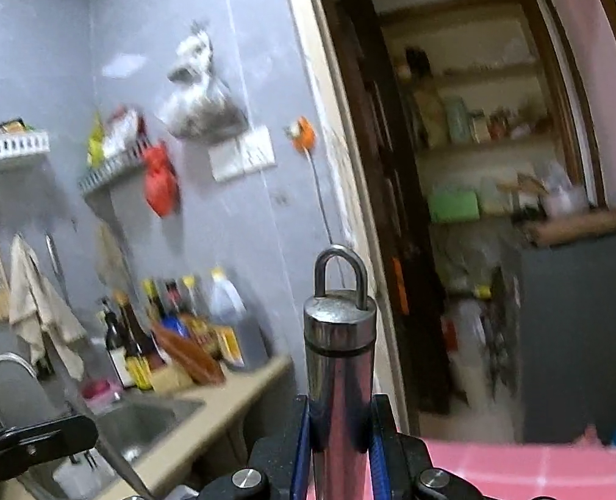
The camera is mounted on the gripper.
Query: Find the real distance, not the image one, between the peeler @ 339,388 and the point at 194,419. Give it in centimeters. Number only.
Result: 70.8
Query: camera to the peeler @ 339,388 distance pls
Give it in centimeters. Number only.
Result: 9.2
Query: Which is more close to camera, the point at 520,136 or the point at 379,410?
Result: point at 379,410
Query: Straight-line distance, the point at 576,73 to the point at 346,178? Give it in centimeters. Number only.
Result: 144.2
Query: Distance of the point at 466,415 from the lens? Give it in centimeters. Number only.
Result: 158.2
